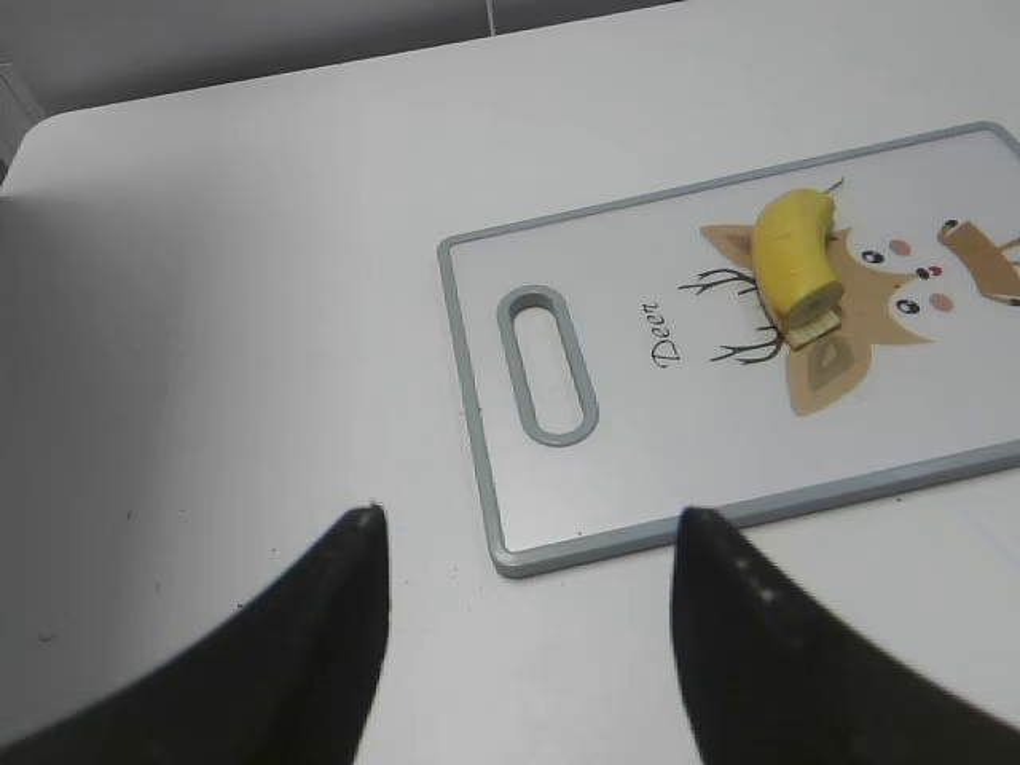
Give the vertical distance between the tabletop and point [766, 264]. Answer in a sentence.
Relative to the tabletop, the height of point [766, 264] is 2.7 cm.

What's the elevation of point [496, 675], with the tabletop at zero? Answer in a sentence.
Point [496, 675] is 0.0 cm above the tabletop.

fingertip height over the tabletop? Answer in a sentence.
To bring its tips level with the tabletop, the hand must descend 21.6 cm.

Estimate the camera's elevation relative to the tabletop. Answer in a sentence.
The camera is 33.1 cm above the tabletop.

